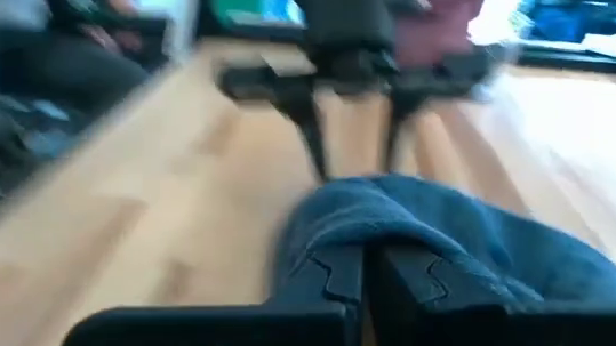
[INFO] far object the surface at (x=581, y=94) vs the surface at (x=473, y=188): The surface at (x=581, y=94).
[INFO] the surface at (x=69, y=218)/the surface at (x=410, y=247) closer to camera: The surface at (x=410, y=247).
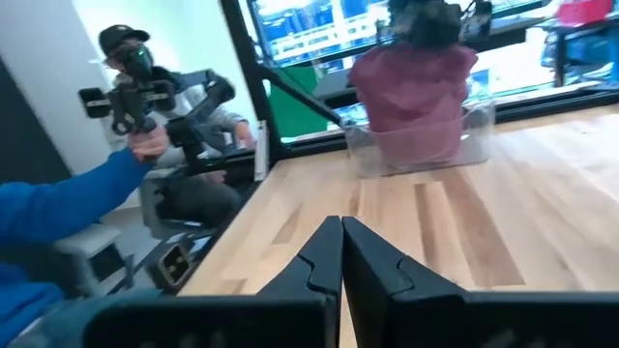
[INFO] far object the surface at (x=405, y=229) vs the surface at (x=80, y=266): The surface at (x=80, y=266).
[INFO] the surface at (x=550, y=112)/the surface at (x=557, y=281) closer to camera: The surface at (x=557, y=281).
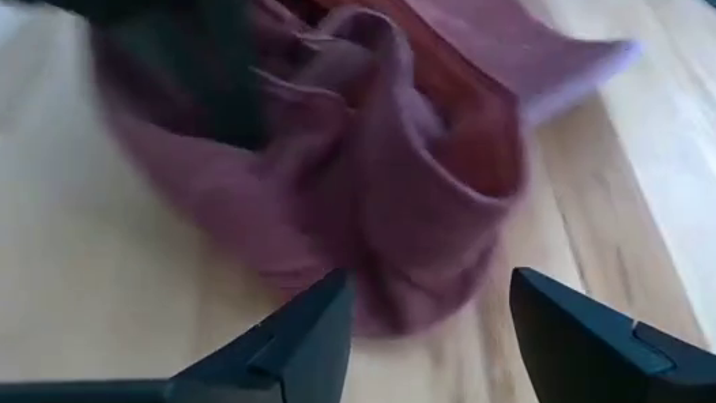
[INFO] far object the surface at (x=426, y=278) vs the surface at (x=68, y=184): The surface at (x=68, y=184).
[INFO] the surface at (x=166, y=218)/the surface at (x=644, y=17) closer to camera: The surface at (x=166, y=218).
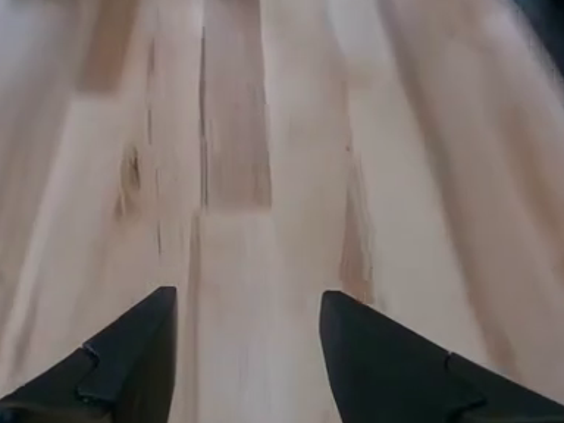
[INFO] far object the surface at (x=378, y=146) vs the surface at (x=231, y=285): The surface at (x=378, y=146).
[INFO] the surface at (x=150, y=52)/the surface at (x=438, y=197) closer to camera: The surface at (x=438, y=197).
